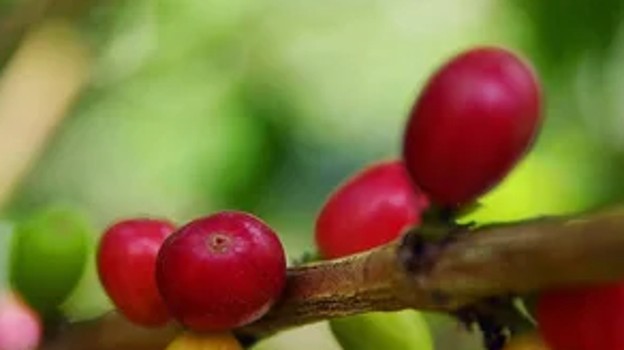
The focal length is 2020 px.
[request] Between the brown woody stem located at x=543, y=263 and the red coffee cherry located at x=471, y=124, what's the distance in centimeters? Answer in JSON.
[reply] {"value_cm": 1.9}
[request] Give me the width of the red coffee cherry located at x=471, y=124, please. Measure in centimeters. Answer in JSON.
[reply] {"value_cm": 1.1}
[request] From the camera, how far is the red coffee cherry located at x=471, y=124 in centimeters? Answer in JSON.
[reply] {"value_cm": 19.0}
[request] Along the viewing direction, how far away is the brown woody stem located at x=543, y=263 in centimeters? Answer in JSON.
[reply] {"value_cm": 17.6}
